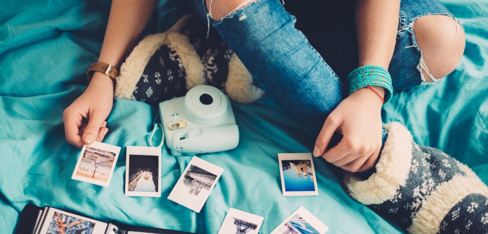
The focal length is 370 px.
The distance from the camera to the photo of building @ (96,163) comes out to 54 centimeters.
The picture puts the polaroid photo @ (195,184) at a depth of 56 centimeters.
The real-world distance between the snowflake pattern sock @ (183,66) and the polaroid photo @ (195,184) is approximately 22 centimeters.
